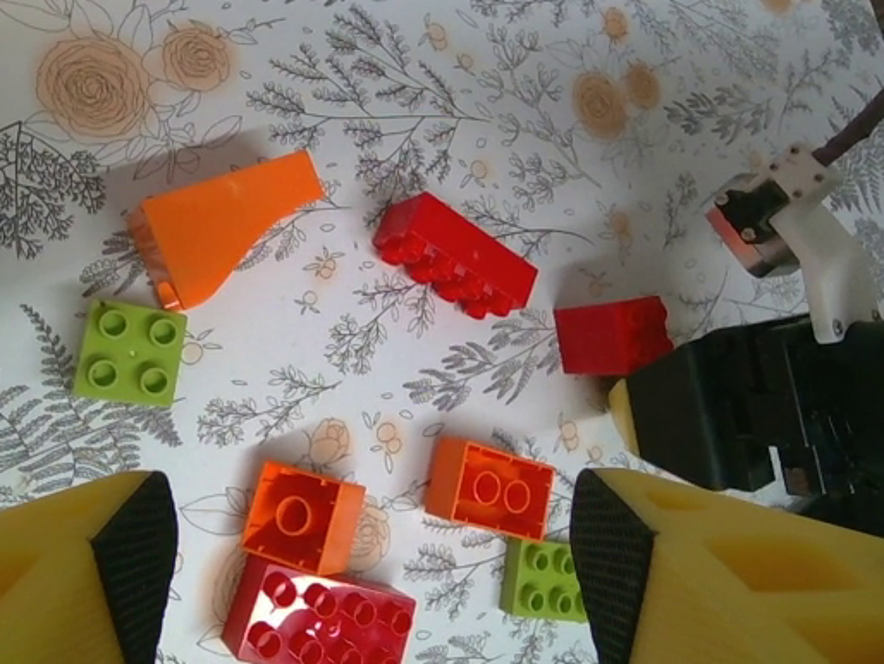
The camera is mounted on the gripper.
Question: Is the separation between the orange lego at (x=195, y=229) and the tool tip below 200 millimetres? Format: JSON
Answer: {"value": true}

